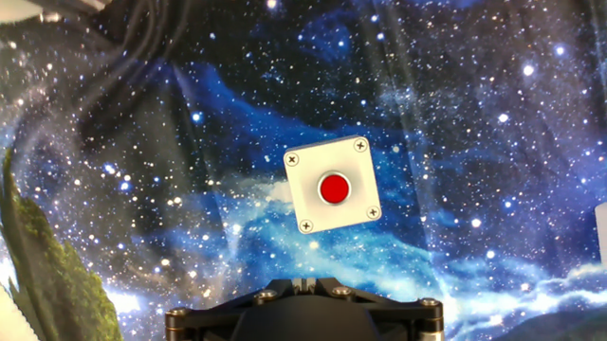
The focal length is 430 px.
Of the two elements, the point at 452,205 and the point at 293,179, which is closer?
the point at 293,179

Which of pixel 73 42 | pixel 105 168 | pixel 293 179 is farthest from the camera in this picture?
pixel 105 168

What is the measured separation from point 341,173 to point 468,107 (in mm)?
170

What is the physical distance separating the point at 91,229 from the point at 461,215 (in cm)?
39.3

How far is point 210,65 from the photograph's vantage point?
1.412ft

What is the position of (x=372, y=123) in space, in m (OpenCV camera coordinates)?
(0.067, -0.055, 0.442)

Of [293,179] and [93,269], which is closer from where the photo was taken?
[293,179]

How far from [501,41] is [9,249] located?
555 millimetres

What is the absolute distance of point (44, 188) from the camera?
0.447m

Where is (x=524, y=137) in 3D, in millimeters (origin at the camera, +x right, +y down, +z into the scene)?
(226, -40, 446)

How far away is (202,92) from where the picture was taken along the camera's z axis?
43.5cm

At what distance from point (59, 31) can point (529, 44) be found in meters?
0.462

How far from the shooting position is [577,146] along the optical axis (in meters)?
0.448

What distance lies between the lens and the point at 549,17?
427mm

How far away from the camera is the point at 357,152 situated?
0.365 m

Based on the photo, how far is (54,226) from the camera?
17.88 inches

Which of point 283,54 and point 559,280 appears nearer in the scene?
point 283,54

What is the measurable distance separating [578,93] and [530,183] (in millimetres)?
102

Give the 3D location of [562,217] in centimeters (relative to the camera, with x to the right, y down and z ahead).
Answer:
(27.3, 4.4, 46.0)

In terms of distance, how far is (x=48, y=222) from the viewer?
45.3cm

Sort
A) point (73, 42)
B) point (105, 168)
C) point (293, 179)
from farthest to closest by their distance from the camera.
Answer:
point (105, 168) > point (73, 42) > point (293, 179)

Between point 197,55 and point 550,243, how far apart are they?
0.421 metres

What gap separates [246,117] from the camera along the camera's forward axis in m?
0.440
